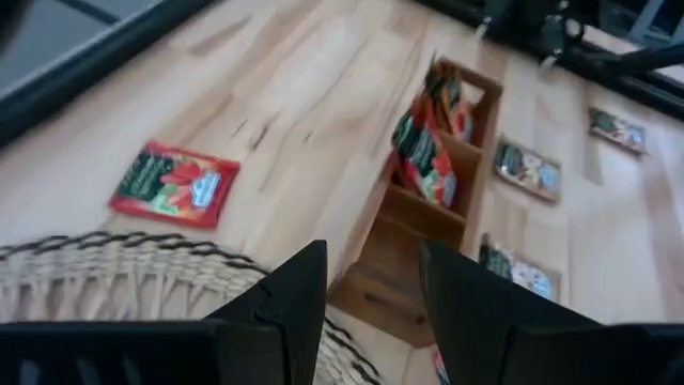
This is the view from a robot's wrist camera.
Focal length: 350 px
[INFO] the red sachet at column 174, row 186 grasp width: 7cm
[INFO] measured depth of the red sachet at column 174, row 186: 26cm
